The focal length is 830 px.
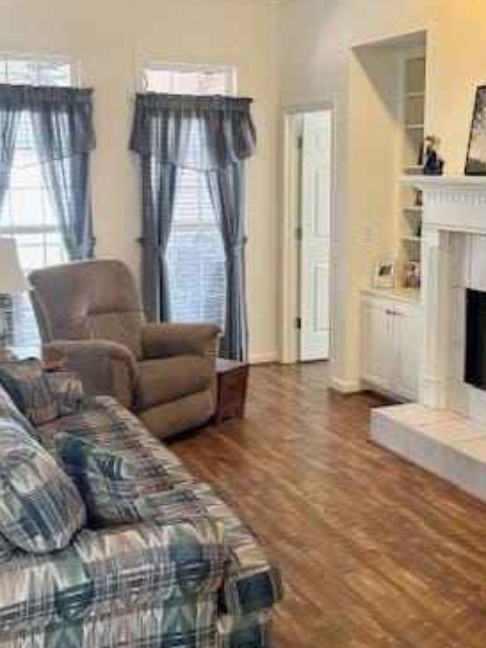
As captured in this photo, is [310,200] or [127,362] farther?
[310,200]

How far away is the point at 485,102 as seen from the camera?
4.46 m

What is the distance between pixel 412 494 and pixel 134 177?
3.30 metres

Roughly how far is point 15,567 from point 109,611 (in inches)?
11.3

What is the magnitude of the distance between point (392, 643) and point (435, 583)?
48cm

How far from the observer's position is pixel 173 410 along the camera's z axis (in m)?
5.04

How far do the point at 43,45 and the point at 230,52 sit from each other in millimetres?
1486

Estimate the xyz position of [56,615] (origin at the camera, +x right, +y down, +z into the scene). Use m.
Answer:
(-0.50, 0.77, 2.32)

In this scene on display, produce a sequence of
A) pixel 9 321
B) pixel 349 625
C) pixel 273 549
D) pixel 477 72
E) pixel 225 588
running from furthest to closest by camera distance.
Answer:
pixel 9 321 → pixel 477 72 → pixel 273 549 → pixel 349 625 → pixel 225 588

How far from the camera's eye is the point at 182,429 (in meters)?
5.13

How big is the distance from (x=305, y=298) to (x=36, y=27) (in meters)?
3.03

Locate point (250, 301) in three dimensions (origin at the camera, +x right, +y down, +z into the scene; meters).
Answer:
(0.06, -0.19, 7.00)

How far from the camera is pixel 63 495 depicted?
2392mm

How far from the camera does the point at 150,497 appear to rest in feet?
9.34

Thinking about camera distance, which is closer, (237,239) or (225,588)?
(225,588)

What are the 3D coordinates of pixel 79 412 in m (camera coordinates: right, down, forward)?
(-0.80, 0.43, 4.18)

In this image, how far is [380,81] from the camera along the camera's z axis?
19.1ft

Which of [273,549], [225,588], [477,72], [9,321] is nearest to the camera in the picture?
[225,588]

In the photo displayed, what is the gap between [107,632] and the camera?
238 centimetres

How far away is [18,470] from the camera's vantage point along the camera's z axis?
235cm

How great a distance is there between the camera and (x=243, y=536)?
8.90 feet

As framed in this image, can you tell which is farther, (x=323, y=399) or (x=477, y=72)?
(x=323, y=399)

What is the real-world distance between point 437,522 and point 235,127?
367 cm
